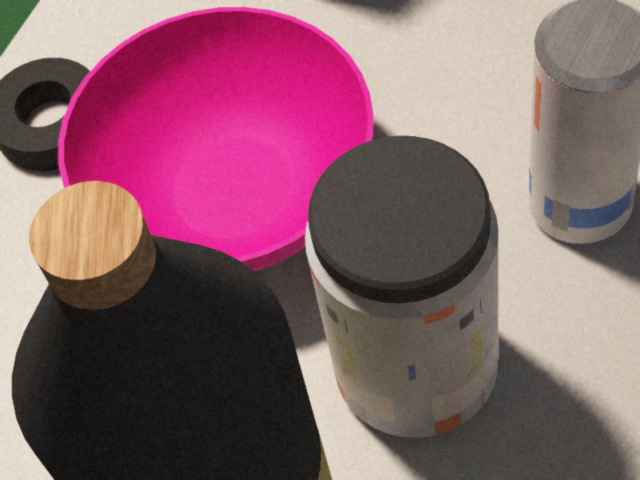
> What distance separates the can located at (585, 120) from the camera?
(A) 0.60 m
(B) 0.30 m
A
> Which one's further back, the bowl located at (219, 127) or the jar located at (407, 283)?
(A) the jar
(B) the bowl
B
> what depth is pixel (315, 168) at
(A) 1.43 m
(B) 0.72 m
B
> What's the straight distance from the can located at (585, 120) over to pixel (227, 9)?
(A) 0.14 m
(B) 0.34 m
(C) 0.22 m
C
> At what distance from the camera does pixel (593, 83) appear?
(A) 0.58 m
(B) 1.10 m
A
